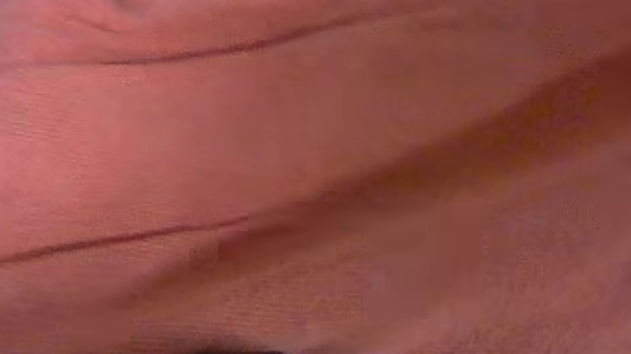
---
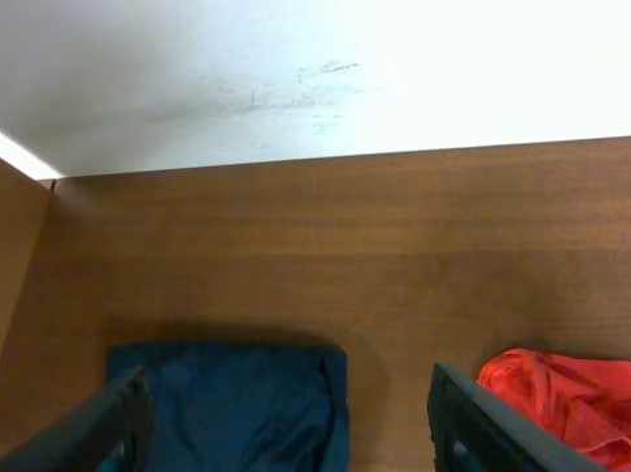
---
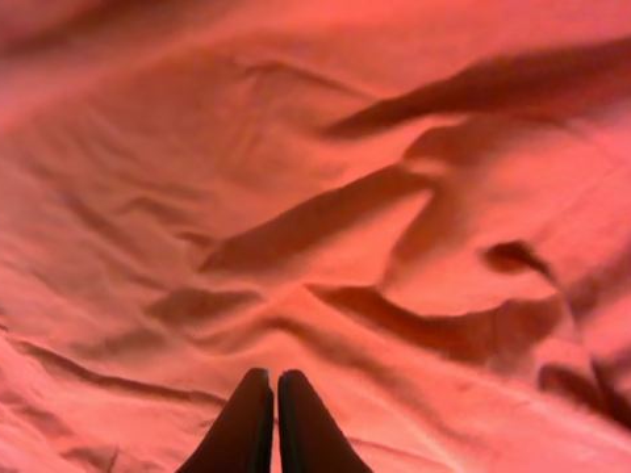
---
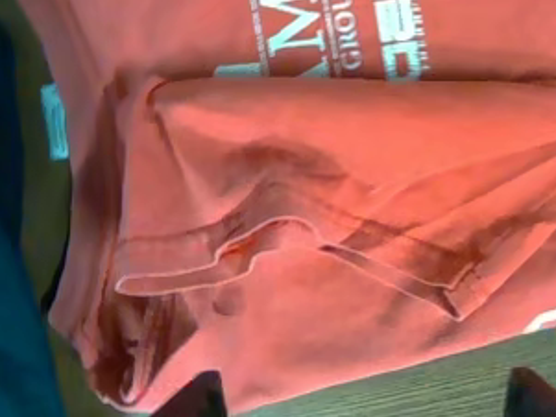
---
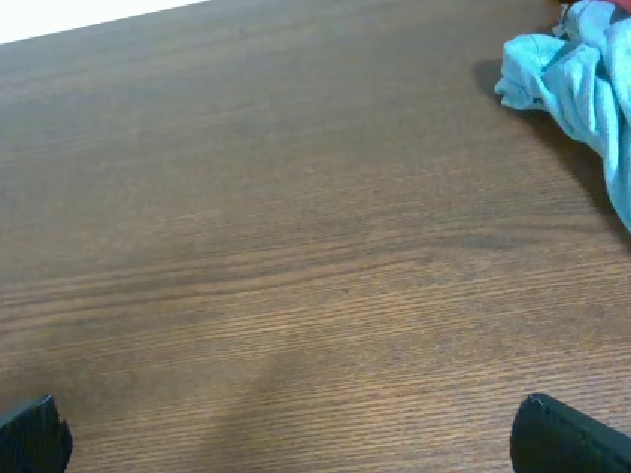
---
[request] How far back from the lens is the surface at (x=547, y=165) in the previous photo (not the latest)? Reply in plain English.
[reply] Approximately 227 mm.
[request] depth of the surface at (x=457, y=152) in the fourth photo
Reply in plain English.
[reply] The camera is 231 mm from the surface at (x=457, y=152) in the fourth photo.
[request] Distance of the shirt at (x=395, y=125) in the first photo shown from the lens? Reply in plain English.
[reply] Maybe 117 mm.
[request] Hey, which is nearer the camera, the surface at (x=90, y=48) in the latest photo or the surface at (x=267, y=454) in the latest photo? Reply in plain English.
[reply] The nearer one is the surface at (x=267, y=454) in the latest photo.
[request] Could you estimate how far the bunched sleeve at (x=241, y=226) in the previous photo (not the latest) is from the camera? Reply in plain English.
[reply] Somewhere near 235 mm.
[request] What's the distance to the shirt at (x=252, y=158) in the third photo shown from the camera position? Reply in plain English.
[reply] About 212 mm.
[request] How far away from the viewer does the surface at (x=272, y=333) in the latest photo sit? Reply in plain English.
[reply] The camera is 250 mm from the surface at (x=272, y=333) in the latest photo.
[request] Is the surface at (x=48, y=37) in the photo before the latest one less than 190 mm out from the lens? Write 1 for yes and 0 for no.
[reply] 0
